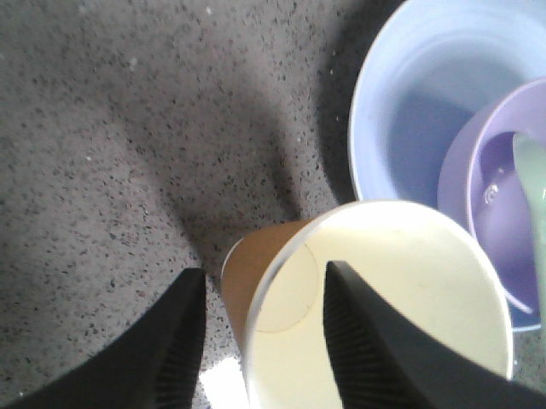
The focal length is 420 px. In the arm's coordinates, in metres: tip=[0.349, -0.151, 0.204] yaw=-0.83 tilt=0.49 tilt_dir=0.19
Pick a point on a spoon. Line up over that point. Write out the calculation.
Spoon: pixel (530, 153)
Spot straight below the gripper: (265, 291)
Offset right in the picture ≈ 0.215 m
Offset up in the picture ≈ 0.059 m
Picture right, in the arm's axes = (cos(yaw), sin(yaw)) = (cos(-0.83), sin(-0.83)) = (0.675, -0.738)
Picture up, in the arm's axes = (-sin(yaw), cos(yaw)) = (0.738, 0.675)
Move = offset right · picture right + offset up · picture up = 0.215 · (0.675, -0.738) + 0.059 · (0.738, 0.675) = (0.189, -0.119) m
Target = tip + move = (0.349, -0.151) + (0.189, -0.119) = (0.538, -0.270) m
Length of the move = √(0.189² + (-0.119)²) = 0.223 m
Lined up to begin with (within 0.02 m)? 0.223 ≥ 0.02, so no
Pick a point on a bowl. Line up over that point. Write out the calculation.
Bowl: pixel (480, 192)
Spot straight below the gripper: (265, 291)
Offset right in the picture ≈ 0.179 m
Offset up in the picture ≈ 0.033 m
Picture right, in the arm's axes = (cos(yaw), sin(yaw)) = (cos(-0.83), sin(-0.83)) = (0.675, -0.738)
Picture up, in the arm's axes = (-sin(yaw), cos(yaw)) = (0.738, 0.675)
Move = offset right · picture right + offset up · picture up = 0.179 · (0.675, -0.738) + 0.033 · (0.738, 0.675) = (0.145, -0.110) m
Target = tip + move = (0.349, -0.151) + (0.145, -0.110) = (0.494, -0.261) m
Length of the move = √(0.145² + (-0.110)²) = 0.182 m
Lined up to begin with (within 0.02 m)? 0.182 ≥ 0.02, so no
